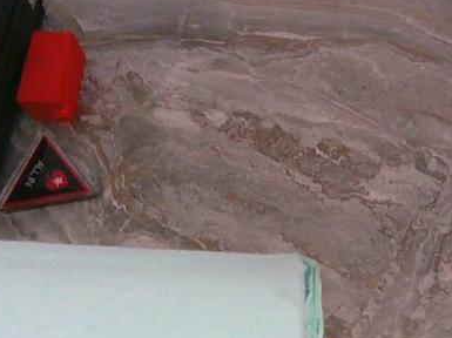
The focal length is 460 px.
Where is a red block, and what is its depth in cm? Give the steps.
Location: (55, 61)
Endpoints: (43, 119), (60, 32)
Size in the image = √((60 - 43)² + (119 - 32)²) = 89 px
Real size ≈ 6.6 cm
Depth = focal length × real size / size in the image = 460 × 6.6 / 89 = 34.1 cm
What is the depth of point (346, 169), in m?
0.34
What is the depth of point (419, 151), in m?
0.35
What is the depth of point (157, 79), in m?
0.36
